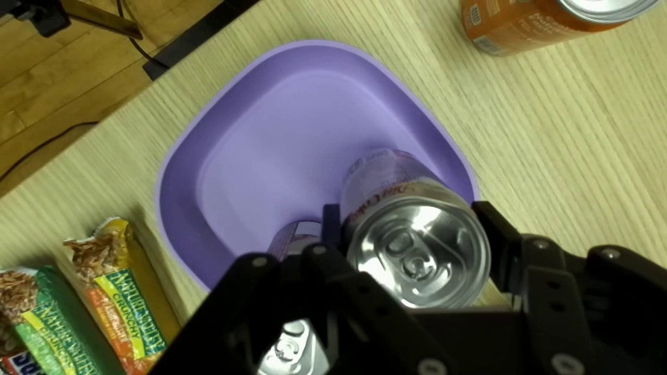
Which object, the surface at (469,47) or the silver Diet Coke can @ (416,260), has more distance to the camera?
the surface at (469,47)
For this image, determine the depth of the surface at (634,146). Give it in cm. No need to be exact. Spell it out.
twenty-six centimetres
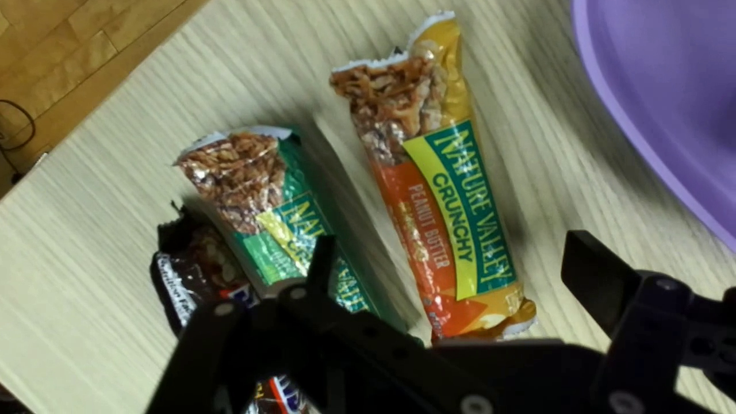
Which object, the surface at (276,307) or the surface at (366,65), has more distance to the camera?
the surface at (366,65)
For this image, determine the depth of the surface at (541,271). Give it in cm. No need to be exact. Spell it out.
eighteen centimetres
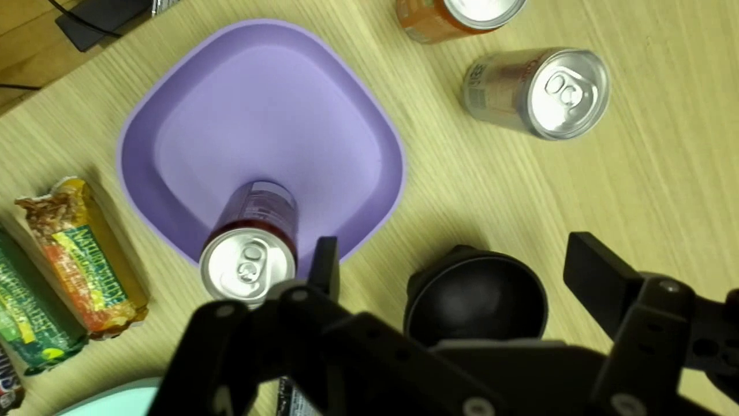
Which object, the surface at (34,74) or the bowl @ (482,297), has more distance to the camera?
the surface at (34,74)
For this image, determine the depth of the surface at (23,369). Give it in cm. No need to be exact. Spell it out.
thirty-five centimetres
